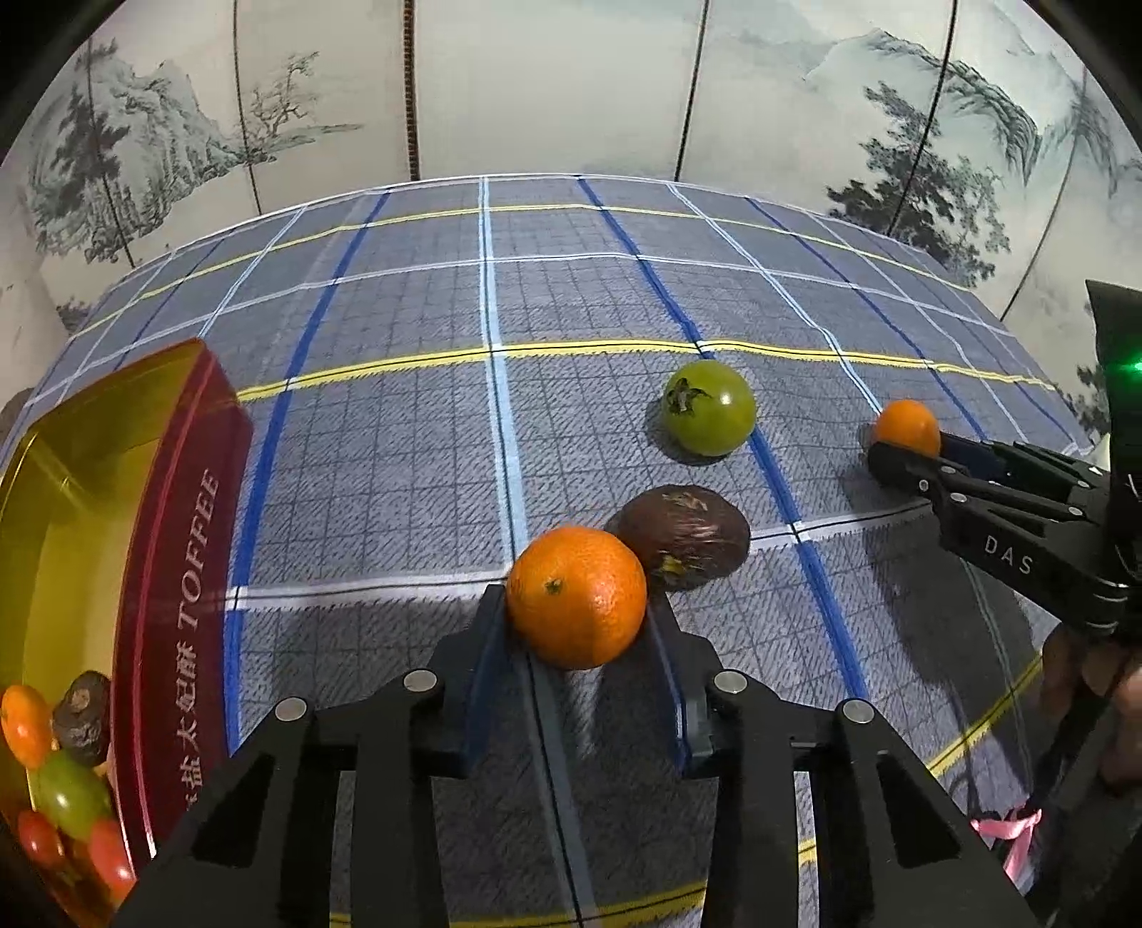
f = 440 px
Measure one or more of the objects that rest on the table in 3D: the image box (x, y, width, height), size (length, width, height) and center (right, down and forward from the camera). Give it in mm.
- green tomato: [662, 359, 94, 99], [32, 29, 30], [50, -16, 160] mm

